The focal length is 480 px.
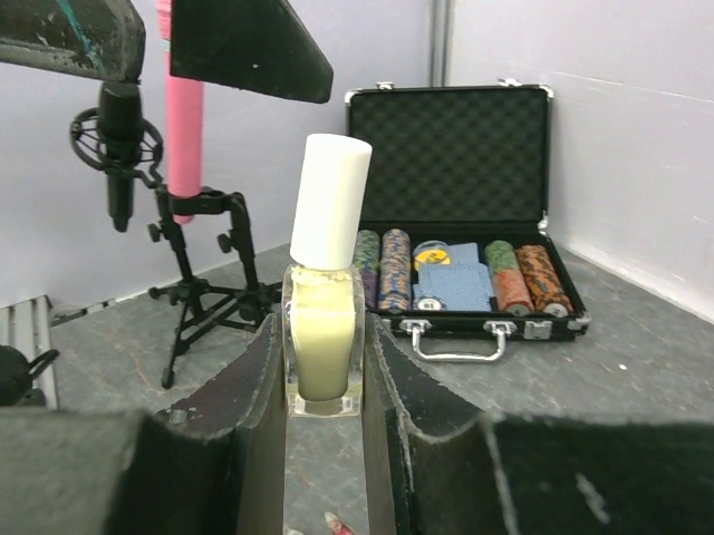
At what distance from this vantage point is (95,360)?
22.72 inches

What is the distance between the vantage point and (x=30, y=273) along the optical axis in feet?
2.202

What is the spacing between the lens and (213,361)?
0.567m

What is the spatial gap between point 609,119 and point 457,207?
9.00 inches

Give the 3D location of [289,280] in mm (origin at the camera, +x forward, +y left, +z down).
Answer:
(123, 17, 3)

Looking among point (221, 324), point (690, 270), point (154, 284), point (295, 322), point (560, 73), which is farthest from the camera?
point (154, 284)

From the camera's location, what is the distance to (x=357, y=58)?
0.788 m

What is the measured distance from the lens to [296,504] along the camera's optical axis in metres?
0.418

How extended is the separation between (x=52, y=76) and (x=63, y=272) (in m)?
0.280

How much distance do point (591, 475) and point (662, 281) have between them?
2.423 feet

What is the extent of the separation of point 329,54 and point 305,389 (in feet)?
2.422

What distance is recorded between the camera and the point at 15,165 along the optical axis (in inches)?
23.57

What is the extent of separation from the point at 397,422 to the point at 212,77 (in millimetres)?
167

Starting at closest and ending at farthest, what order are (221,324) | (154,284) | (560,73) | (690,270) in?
(221,324) → (690,270) → (560,73) → (154,284)

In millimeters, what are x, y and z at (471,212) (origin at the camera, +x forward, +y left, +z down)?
(744, -173, -84)

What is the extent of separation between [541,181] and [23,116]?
2.322ft

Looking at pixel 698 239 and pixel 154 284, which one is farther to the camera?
pixel 154 284

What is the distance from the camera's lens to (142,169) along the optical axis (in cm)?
52.8

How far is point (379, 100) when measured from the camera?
719mm

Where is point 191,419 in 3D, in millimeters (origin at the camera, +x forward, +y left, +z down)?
(74, 26, 24)

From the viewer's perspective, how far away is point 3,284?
0.659 m

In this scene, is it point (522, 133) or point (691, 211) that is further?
point (522, 133)

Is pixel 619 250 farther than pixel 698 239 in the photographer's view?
Yes
